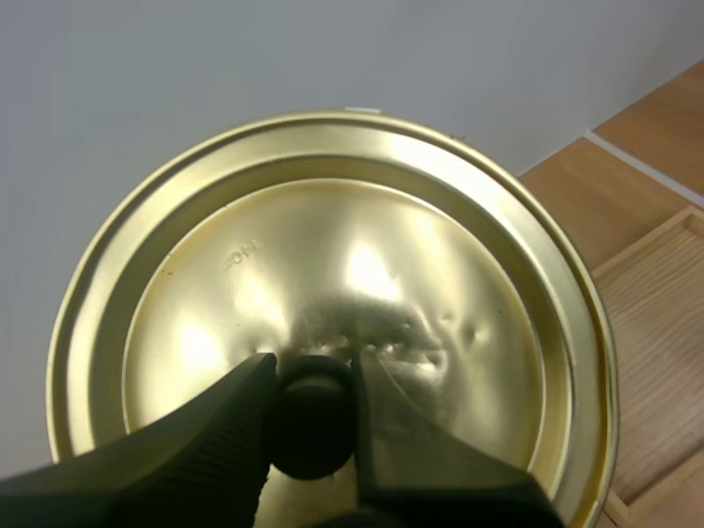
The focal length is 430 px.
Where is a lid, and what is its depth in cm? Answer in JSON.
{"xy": [328, 233], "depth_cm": 13.7}
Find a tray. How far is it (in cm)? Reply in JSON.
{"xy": [651, 285], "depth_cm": 39.8}
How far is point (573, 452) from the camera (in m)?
0.124
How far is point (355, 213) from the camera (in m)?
0.136
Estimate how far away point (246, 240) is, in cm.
14.0
